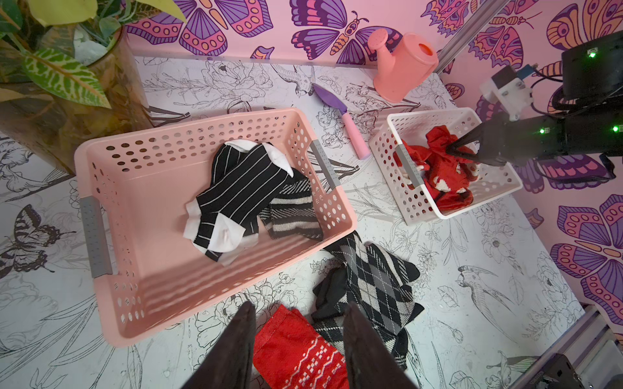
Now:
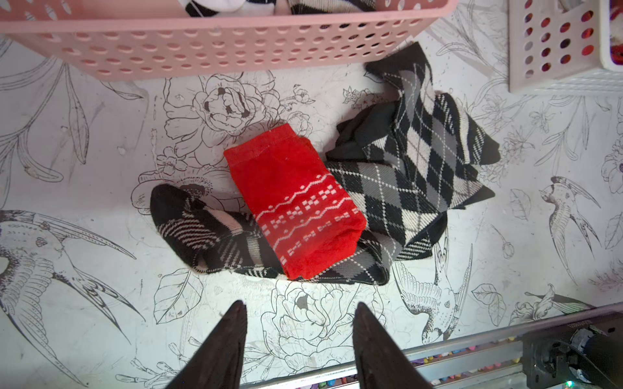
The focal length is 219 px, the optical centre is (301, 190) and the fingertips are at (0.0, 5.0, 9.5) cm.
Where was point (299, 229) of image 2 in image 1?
out of view
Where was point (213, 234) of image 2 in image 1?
out of view
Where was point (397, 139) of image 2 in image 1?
[353, 291]
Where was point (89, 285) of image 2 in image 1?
out of view
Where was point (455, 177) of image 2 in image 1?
[397, 302]
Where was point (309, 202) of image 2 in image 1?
[311, 365]
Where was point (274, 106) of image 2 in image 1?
[269, 293]
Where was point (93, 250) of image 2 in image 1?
out of view
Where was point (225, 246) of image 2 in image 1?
out of view
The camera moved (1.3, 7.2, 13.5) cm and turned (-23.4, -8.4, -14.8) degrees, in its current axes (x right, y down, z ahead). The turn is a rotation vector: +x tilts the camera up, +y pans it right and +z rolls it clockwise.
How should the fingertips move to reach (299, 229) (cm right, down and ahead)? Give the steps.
In image 1: out of view, so can't triangulate
Depth by eye ~ 17.3 cm
Right of the camera ~ -0.1 cm
Down from the camera ~ 2.9 cm
From the fingertips = (right, down, depth) - fingertips = (-0.1, 2.9, 17.3) - (0.0, 5.0, 9.5) = (-0.1, -2.1, 7.8) cm
Is that point where the fingertips would close? no
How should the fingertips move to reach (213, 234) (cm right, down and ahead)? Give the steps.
In image 1: out of view, so can't triangulate
Depth by eye ~ 15.6 cm
Right of the camera ~ -6.3 cm
Down from the camera ~ 2.9 cm
From the fingertips = (right, down, depth) - fingertips = (-6.3, 2.9, 15.6) - (0.0, 5.0, 9.5) = (-6.3, -2.1, 6.1) cm
Is that point where the fingertips would close? no
